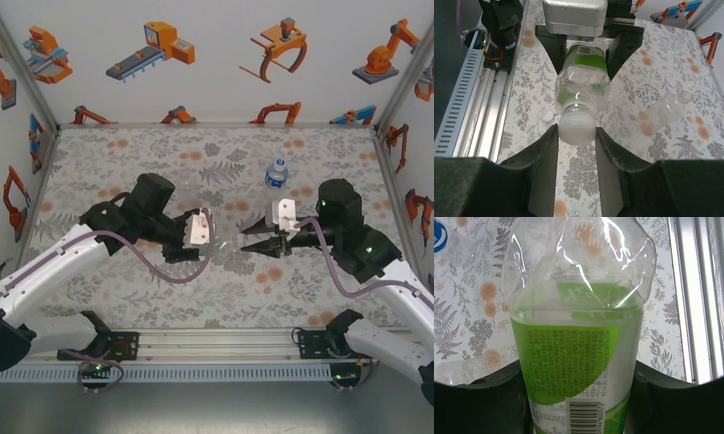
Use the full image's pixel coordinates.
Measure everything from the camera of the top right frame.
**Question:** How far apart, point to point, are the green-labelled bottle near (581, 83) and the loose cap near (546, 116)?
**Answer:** Best guess: 29.2 cm.

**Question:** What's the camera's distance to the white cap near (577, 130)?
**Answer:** Somewhere near 14.6 cm.

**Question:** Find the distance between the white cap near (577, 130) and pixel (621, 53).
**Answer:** Best guess: 10.2 cm.

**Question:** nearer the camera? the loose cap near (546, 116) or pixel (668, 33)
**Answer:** the loose cap near (546, 116)

